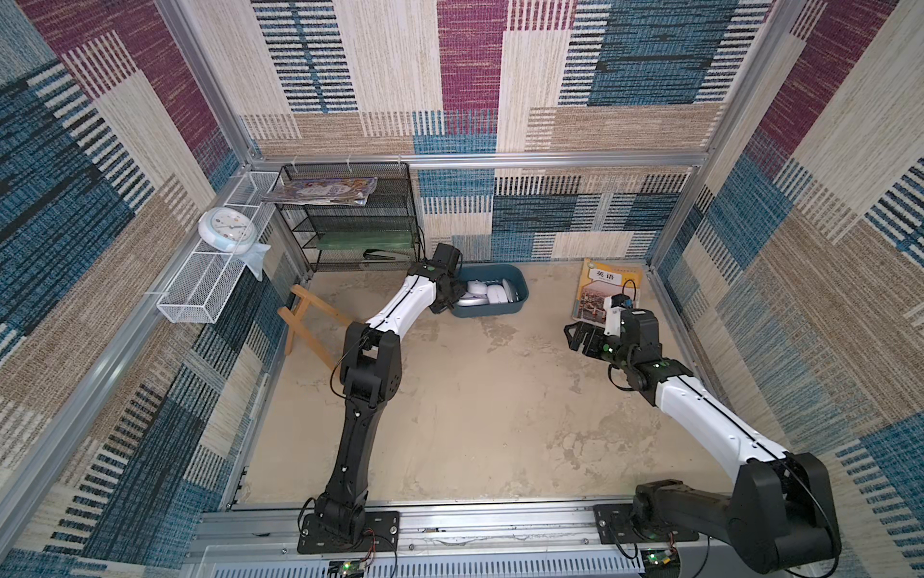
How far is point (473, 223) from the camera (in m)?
1.149
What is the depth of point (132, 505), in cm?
61.6
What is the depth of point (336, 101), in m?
0.843
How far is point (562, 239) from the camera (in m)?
1.201
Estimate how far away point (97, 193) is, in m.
0.562
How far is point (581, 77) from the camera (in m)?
0.815
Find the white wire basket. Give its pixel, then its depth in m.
(233, 228), 0.767 m
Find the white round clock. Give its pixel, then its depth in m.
(228, 229), 0.762 m
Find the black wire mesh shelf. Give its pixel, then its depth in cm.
(381, 234), 113.8 cm
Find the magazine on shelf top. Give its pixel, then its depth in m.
(321, 188), 0.918 m
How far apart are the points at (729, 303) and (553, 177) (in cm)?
56.1
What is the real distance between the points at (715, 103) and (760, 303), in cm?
48.2
